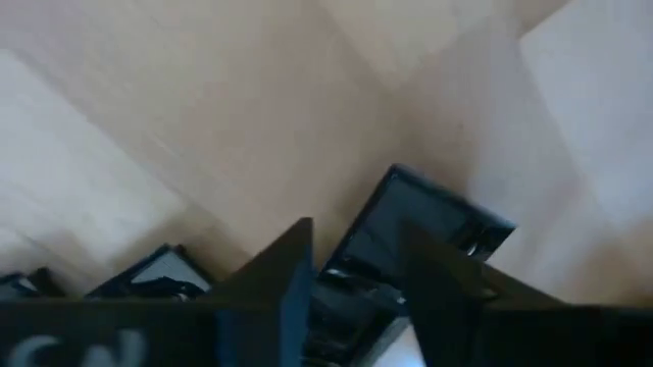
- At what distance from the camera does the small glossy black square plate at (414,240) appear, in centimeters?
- About 8.9 centimeters.
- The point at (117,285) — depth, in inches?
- The camera is 5.5 inches from the point at (117,285).
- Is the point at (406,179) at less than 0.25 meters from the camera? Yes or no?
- yes
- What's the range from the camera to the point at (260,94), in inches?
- I'd say 4.9 inches.
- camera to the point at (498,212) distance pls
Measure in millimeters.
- It's roughly 145 millimeters from the lens.
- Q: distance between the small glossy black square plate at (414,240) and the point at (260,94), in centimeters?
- approx 7.6 centimeters
